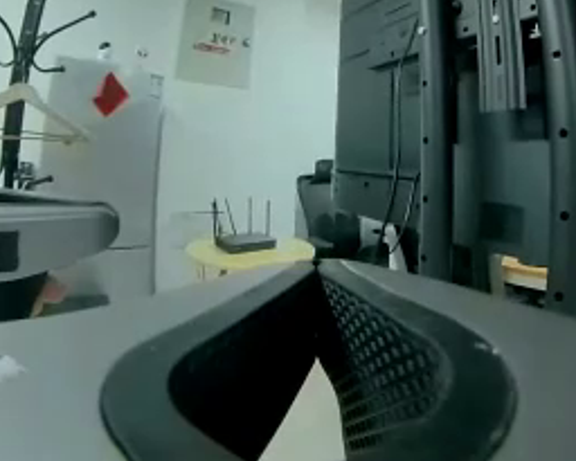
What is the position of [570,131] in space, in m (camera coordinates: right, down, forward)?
(0.298, -0.080, 0.279)

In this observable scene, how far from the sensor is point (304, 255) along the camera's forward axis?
1.581 meters

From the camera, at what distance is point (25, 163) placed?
1.670m

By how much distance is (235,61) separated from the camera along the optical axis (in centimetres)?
193.5

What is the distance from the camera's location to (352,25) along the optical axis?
32.75 inches

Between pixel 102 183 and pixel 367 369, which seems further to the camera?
pixel 102 183

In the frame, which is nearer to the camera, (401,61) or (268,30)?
(401,61)

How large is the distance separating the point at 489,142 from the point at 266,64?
1.890 meters

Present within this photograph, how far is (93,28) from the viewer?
1623 mm

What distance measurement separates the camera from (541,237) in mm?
415

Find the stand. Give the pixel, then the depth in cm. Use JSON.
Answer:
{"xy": [563, 91], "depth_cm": 27.5}

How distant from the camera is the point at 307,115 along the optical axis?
7.435 ft

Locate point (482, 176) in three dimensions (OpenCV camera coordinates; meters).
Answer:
(0.312, -0.069, 0.496)

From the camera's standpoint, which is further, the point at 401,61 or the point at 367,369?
the point at 401,61

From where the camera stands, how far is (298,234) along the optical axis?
7.914 ft

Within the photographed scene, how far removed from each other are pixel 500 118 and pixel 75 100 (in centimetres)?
157.0

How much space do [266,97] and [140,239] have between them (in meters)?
1.169

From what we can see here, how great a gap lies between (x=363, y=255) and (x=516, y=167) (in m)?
2.037
